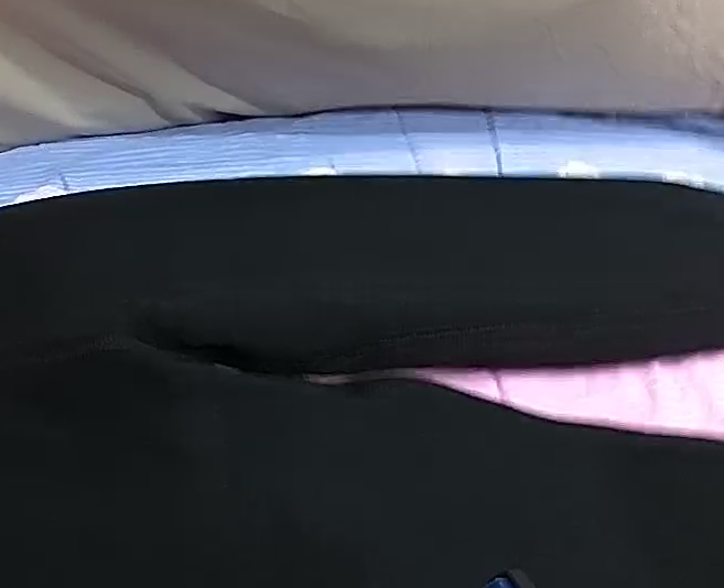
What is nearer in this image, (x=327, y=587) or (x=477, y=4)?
(x=327, y=587)

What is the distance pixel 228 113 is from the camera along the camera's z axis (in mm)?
510

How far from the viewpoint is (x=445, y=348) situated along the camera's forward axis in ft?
1.002

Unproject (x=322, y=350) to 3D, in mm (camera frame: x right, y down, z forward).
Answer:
(-17, 24, 288)

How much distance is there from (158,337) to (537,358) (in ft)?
0.584

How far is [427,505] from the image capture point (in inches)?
9.17

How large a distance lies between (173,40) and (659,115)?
0.415 m

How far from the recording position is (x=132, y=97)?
476 millimetres

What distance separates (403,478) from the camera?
241 millimetres

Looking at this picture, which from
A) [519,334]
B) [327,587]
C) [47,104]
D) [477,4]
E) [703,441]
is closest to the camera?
[327,587]

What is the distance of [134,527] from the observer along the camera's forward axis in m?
0.214

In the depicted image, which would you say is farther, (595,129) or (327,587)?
(595,129)

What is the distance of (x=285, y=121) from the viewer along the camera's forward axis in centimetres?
52.1

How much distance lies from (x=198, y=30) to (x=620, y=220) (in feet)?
0.959

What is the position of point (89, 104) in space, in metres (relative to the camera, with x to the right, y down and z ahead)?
(-0.197, -0.149, 0.473)

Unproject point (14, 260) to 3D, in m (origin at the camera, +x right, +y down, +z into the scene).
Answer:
(-0.186, -0.022, 0.337)

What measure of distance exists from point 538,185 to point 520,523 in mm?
256

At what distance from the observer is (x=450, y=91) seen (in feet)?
1.635

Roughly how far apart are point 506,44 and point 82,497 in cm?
39.2

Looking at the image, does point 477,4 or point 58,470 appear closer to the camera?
point 58,470

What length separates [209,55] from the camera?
0.443 m

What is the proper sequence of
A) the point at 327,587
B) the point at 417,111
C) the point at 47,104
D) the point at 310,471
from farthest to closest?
the point at 417,111 → the point at 47,104 → the point at 310,471 → the point at 327,587

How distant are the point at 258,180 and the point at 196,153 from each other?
97mm
